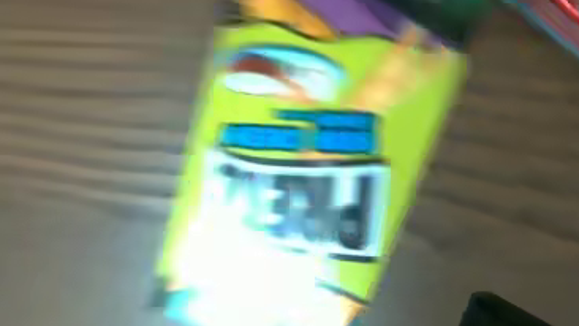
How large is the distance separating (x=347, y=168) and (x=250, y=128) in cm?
3.6

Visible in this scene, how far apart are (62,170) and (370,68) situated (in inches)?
5.44

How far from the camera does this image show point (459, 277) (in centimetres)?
22.2

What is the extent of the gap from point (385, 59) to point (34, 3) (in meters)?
0.14

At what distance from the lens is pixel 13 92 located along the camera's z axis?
0.21 m

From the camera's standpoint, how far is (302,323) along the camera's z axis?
202mm

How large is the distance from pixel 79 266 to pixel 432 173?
159 millimetres

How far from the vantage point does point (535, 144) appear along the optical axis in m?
0.20

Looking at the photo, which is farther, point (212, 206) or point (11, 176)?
point (11, 176)

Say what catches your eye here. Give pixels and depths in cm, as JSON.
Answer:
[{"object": "yellow box", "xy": [317, 170], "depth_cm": 18.4}]

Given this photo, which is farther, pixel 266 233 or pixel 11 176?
pixel 11 176

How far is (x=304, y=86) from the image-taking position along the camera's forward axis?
0.578ft

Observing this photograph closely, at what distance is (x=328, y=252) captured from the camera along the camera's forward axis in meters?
0.19

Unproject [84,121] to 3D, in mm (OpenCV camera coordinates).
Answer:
(-88, -18, 210)

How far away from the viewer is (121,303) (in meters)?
0.23

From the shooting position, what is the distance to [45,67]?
0.20 m

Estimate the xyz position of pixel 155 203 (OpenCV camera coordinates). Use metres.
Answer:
(-0.058, 0.018, 0.219)

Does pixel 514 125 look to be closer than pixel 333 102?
No
